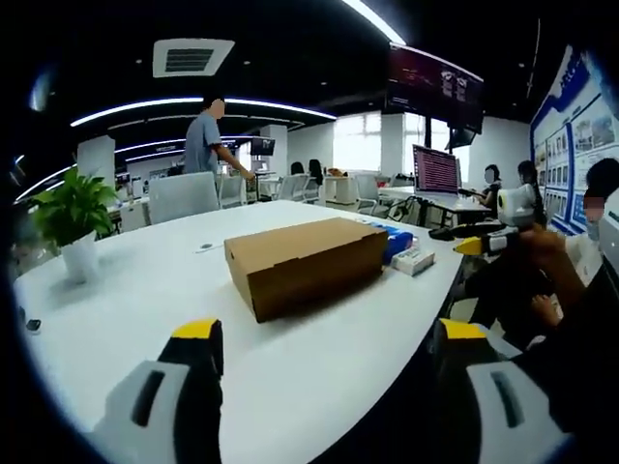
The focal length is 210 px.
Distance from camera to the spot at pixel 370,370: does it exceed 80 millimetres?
yep

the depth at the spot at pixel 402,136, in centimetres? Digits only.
449.6

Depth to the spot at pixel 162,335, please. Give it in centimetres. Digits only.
21.4

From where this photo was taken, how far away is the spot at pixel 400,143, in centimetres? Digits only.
457.4

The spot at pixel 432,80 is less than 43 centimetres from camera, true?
nope

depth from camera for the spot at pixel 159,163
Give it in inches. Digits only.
156.2

